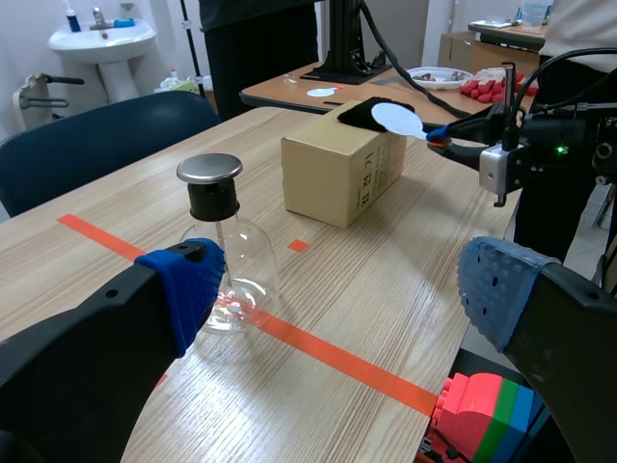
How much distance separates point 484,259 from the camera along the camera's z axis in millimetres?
107

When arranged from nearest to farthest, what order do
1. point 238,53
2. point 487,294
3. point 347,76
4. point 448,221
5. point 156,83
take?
point 487,294, point 448,221, point 347,76, point 238,53, point 156,83

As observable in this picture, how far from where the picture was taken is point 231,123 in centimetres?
80.7

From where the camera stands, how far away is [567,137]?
0.370m

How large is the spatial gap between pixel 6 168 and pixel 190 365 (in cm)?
47.3

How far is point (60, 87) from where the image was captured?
7.574ft

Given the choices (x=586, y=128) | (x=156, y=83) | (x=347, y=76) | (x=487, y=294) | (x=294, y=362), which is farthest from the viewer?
(x=156, y=83)

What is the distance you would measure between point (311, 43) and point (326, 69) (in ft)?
1.114

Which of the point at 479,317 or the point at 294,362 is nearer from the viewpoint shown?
the point at 479,317

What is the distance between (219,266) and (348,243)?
343 millimetres

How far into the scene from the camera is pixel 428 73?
105.0cm

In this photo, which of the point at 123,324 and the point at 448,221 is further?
the point at 448,221

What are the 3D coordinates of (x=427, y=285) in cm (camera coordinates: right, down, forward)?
(12.1, 4.8, 39.6)

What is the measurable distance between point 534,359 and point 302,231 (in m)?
0.399

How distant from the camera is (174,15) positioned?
231.5 cm

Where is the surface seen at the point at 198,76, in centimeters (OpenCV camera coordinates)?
(-62.9, -90.5, 209.2)

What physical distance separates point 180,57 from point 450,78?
2.058 meters

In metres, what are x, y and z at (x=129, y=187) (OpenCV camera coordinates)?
(-0.285, -0.081, 0.590)

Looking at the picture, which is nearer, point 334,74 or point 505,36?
point 334,74

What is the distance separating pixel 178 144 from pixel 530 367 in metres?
0.738

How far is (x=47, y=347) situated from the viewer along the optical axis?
65 millimetres

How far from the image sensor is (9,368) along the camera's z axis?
60mm

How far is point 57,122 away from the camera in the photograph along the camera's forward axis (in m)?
0.634
